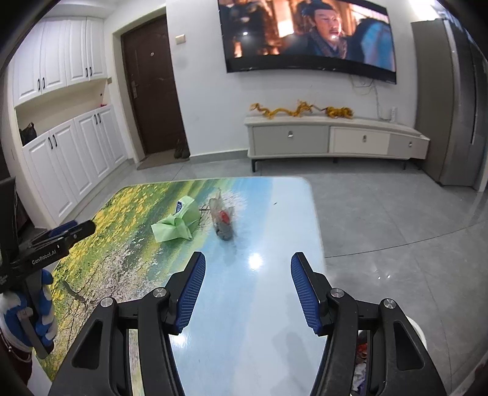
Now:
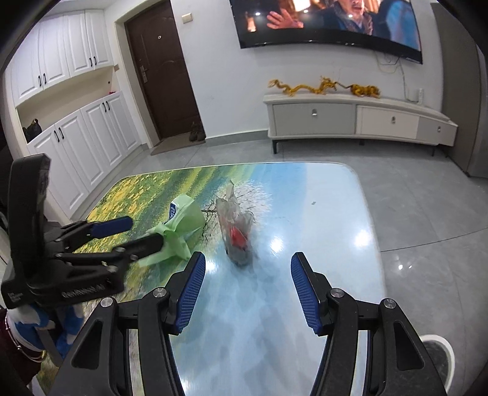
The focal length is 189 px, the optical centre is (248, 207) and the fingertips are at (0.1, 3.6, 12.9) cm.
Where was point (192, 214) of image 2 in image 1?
[193, 210]
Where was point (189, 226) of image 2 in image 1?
[191, 219]
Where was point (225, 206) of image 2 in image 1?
[216, 204]
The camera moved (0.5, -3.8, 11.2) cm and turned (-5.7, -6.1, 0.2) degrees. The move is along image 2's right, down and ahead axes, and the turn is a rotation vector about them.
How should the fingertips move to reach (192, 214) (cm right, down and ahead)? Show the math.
Match in image 1: (193, 210)
Lens distortion: small
With the camera's turn undone = (193, 210) rotated by (5.7, 6.1, -0.2) degrees = (214, 191)
Parallax in y = 191 - 214 = -23 px
Pixels from centre = 191 - 207 = -16 px
Depth = (focal length * move down - pixels from centre * move ahead) / parallax = (189 * (-3.8) - (-16) * 11.2) / (-23) = (-718.2 - (-179.2)) / (-23) = -539 / (-23) = 23.4 cm
Right of the camera = (x - centre x) * depth / focal length = (192 - 248) * 23.4 / 189 = -6.9 cm
Down from the camera = (y - centre y) * depth / focal length = (214 - 207) * 23.4 / 189 = 0.9 cm
From the fingertips = (right, down, depth) - fingertips = (-6.9, 0.9, 23.4) - (0.1, 3.6, 12.9) = (-7.0, -2.7, 10.5) cm
Between the fingers? no
